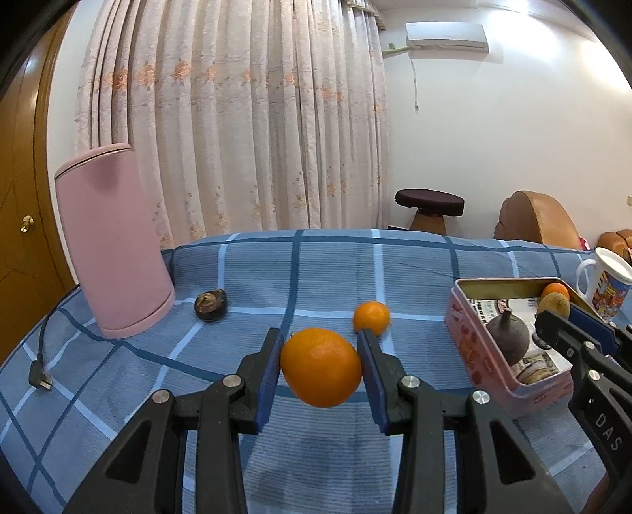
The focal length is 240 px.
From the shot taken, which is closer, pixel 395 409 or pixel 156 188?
pixel 395 409

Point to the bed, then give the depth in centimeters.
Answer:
[323,269], 30.3 centimeters

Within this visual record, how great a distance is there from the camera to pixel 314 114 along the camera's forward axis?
125.3cm

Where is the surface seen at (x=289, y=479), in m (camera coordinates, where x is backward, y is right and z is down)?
(-0.113, -0.018, 0.133)

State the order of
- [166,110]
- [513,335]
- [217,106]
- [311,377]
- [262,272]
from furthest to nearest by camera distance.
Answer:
[217,106] > [166,110] > [262,272] > [513,335] > [311,377]

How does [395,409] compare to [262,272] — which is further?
[262,272]

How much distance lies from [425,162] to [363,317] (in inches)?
97.42

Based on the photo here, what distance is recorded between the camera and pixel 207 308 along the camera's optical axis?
260 millimetres

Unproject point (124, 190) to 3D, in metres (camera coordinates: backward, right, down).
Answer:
(-0.201, -0.222, -0.094)

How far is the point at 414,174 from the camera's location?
2.25m

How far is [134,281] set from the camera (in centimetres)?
23.3

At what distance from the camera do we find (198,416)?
64 millimetres

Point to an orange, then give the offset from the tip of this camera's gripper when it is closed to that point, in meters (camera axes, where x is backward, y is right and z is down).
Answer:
[320,367], offset (0.034, 0.001, 0.005)

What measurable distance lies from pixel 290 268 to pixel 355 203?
5.992ft

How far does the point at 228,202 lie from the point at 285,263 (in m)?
0.92

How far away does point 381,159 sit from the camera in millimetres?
2105

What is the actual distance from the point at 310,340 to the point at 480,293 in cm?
24.2

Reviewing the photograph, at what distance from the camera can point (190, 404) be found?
6.8 cm

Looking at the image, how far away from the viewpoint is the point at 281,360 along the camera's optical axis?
0.352 ft
